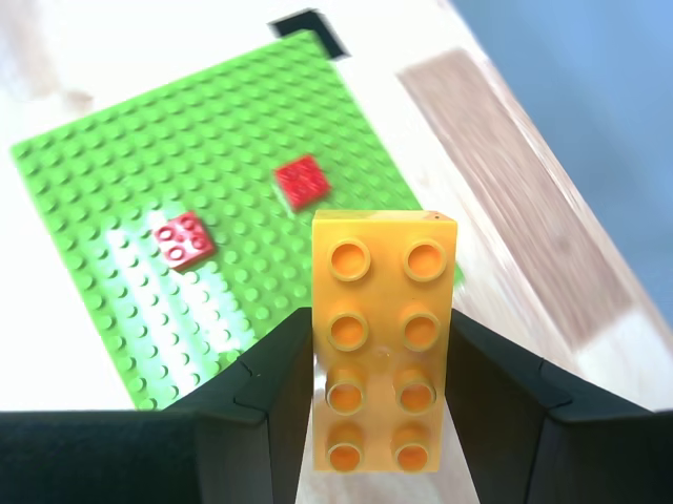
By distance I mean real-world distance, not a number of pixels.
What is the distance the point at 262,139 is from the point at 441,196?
0.156 meters

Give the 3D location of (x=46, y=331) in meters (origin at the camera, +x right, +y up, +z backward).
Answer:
(-0.207, -0.056, -0.287)

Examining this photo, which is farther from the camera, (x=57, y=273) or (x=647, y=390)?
(x=647, y=390)

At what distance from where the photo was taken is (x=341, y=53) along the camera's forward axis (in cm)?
36.6

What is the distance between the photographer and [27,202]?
30.2 centimetres

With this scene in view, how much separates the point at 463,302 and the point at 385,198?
0.346 ft

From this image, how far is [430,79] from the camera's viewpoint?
374 millimetres

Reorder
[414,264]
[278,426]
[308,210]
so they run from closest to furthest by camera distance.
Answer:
1. [278,426]
2. [414,264]
3. [308,210]

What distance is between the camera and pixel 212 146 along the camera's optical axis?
32.9 centimetres

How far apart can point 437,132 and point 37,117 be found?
1.056ft

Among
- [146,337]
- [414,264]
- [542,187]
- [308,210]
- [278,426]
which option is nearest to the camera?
[278,426]

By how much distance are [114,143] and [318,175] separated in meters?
0.161

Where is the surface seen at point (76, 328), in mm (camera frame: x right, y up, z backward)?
(-188, -54, -290)

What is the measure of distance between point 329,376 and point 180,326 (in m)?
0.229

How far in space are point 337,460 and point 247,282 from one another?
22.2cm

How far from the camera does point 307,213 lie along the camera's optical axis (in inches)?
12.86

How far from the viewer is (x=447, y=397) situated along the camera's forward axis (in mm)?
94

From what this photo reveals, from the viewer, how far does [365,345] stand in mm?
99

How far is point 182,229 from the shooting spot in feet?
0.969

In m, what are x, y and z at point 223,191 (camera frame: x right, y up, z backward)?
(-0.093, 0.047, -0.321)

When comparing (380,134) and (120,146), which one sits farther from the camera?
(380,134)

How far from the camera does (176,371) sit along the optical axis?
0.291 metres
